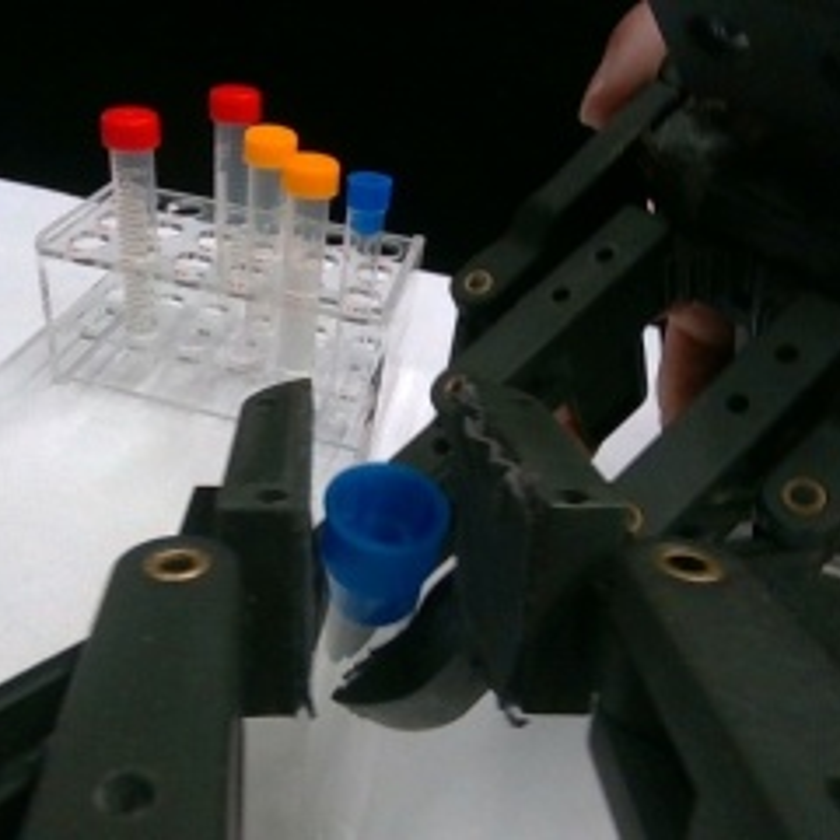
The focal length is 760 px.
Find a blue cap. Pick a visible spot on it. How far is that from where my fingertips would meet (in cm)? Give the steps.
Where the fingertips would meet: pixel (379, 472), depth ≈ 11.4 cm
Blue cap: pixel (383, 530), depth ≈ 11.0 cm
Ahead = object depth − fingertip depth = 11.0 − 11.4 = -0.4 cm
Right of the fingertips ≈ 0.0 cm
Down from the fingertips ≈ 0.8 cm
Distance = √(ahead² + right² + down²) = √((-0.4)² + 0.0² + 0.8²) = 0.9 cm
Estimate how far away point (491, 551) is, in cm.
8.2
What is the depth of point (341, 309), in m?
0.310
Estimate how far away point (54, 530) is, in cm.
28.8
